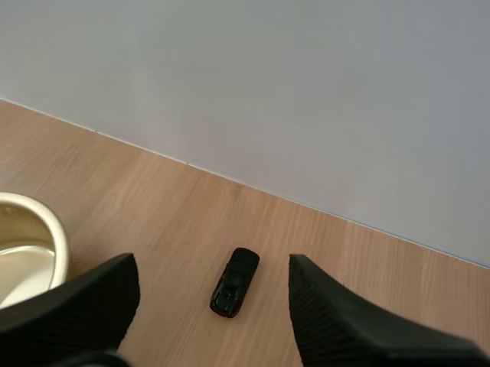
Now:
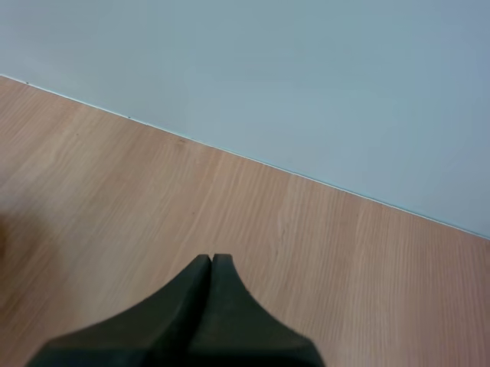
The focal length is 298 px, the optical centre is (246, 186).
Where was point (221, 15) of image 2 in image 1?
[290, 80]
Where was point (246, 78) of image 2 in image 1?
[309, 134]
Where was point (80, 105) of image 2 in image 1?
[142, 152]
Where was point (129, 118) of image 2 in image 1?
[187, 163]
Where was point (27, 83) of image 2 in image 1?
[96, 131]
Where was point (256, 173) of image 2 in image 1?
[312, 220]
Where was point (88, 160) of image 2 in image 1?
[150, 206]
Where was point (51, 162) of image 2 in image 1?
[117, 208]
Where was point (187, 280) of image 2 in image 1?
on the gripper
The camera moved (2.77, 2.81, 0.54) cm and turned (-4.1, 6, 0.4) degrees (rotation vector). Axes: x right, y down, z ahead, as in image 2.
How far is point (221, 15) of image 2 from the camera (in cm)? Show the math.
Same point in image 1: (290, 80)
Lens distortion: small
With the camera's turn undone = (290, 80) rotated by (4.1, -6, -0.4) degrees = (258, 56)
Shift in y = 56 - 15 = 41 px
Pixels from centre = 56 - 186 = -130 px
Depth = (focal length * move down - pixels from centre * move ahead) / shift = (298 * 2.81 - (-130) * 0.54) / 41 = (837.38 - (-70.2)) / 41 = 907.58 / 41 = 22.1 cm
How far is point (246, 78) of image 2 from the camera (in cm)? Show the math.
Same point in image 1: (309, 134)
Lens distortion: small
With the camera's turn undone = (309, 134) rotated by (4.1, -6, -0.4) degrees = (277, 112)
Shift in y = 112 - 78 = 34 px
Pixels from centre = 112 - 186 = -74 px
Depth = (focal length * move down - pixels from centre * move ahead) / shift = (298 * 2.81 - (-74) * 0.54) / 34 = (837.38 - (-39.96)) / 34 = 877.34 / 34 = 25.8 cm
